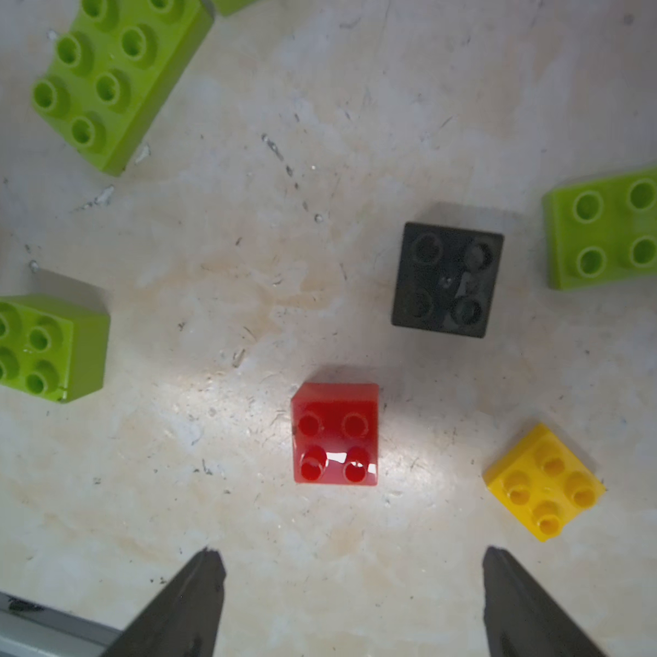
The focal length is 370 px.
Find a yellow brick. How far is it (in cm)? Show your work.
Location: (542, 482)
Edge pixels: (511, 450), (573, 517)
Apparent size = sqrt((573 - 511)**2 + (517 - 450)**2) = 91 px
True size ~ 3.4 cm
Distance = focal length * true size / apparent size = 370 * 3.4 / 91 = 13.8 cm
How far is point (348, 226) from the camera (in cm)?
13.7
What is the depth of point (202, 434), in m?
0.159
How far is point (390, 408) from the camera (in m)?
0.150
